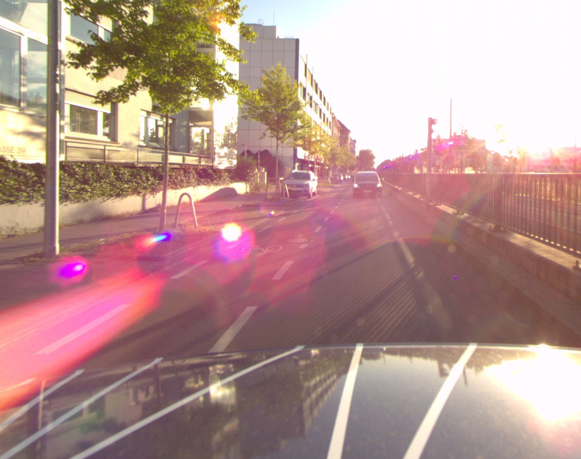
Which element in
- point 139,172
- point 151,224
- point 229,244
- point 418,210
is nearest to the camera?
point 229,244

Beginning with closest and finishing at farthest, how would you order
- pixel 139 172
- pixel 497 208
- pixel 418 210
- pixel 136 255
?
pixel 497 208
pixel 136 255
pixel 418 210
pixel 139 172

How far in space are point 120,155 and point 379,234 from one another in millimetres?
8616

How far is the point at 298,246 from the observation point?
7870 mm

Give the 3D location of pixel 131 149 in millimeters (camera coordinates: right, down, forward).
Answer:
(-5959, -3209, 14303)

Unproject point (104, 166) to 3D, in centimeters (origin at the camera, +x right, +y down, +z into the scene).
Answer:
(-625, -232, 1309)

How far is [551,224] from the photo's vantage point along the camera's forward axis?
3.57 meters

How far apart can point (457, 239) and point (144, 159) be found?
1084 centimetres

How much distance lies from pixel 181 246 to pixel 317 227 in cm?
412

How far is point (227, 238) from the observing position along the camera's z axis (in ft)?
29.7

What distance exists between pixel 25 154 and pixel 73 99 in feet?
12.1

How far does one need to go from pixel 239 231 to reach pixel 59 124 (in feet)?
17.2

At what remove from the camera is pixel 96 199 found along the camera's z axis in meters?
10.0

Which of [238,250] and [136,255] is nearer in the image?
[136,255]

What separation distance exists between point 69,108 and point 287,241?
843 cm

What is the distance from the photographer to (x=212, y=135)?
58.0ft

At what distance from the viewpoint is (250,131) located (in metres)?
42.4

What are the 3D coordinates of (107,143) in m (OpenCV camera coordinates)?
(-6.32, -3.16, 13.30)

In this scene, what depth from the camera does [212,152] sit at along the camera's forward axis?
1779 cm

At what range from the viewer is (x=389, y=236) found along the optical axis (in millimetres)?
8381

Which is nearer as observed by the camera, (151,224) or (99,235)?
(99,235)

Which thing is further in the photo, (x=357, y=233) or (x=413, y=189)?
(x=413, y=189)

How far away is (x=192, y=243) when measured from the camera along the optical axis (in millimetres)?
7936
